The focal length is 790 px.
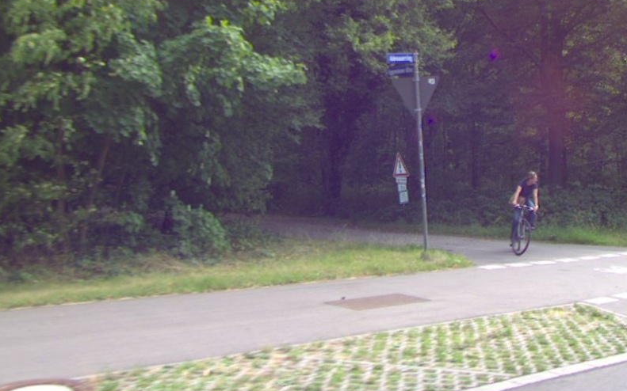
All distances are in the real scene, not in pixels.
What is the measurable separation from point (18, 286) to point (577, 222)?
1572cm

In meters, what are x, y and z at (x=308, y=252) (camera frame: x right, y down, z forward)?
(-0.07, 0.98, 14.23)

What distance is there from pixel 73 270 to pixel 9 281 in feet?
3.69

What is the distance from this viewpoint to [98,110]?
1044 centimetres

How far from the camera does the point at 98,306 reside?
8.92 metres

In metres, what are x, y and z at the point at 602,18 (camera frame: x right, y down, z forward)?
(8.78, -5.16, 23.34)

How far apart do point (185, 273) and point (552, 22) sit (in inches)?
655

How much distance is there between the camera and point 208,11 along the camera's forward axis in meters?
12.0

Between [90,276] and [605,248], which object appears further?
[605,248]

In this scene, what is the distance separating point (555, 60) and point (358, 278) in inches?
631

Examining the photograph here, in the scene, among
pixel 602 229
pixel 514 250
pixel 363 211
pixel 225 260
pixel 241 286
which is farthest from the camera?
pixel 363 211

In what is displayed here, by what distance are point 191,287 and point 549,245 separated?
979 centimetres

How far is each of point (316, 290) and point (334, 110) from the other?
21.6 meters

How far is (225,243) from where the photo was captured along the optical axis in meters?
12.9

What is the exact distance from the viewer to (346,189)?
33.3 meters

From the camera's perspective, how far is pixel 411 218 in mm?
24051

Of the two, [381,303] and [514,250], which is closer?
[381,303]

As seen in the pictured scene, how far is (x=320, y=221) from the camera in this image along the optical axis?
26156 mm

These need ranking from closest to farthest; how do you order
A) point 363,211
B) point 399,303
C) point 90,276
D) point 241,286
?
point 399,303 → point 241,286 → point 90,276 → point 363,211

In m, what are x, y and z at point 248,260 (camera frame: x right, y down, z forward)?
(-1.05, 1.03, 13.07)

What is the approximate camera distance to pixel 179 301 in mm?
9388

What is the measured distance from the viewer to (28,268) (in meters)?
10.8

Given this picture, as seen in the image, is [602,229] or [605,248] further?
[602,229]
